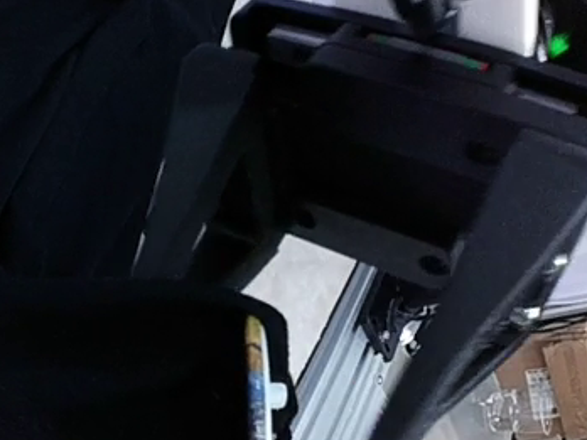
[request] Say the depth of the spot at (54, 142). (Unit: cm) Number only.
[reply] 31.1
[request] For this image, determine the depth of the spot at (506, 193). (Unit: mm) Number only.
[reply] 114
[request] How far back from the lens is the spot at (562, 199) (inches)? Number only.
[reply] 4.4
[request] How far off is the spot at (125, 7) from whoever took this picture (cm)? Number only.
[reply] 36.3
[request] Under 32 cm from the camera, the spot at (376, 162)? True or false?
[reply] True.
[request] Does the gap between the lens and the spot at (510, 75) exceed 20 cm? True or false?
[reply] False.
